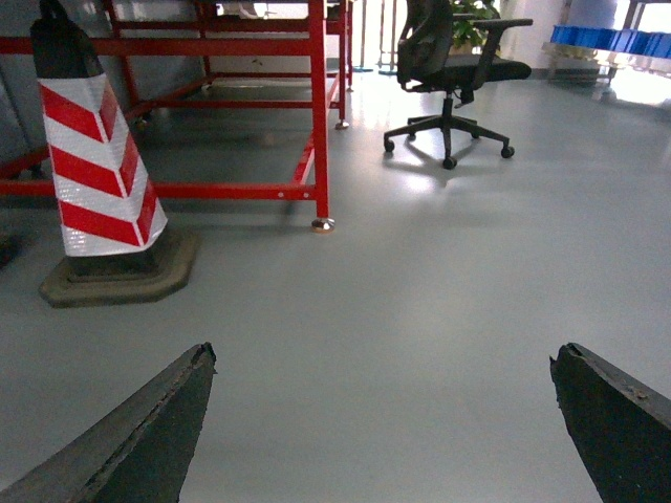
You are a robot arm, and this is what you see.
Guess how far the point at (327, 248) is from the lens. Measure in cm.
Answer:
129.1 cm
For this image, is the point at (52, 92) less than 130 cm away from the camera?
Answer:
yes
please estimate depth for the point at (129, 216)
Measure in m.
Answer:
1.039 m
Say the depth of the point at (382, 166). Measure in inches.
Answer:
77.1 in
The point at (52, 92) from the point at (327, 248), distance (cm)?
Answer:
77.2 cm
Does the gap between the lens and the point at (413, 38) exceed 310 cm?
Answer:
no
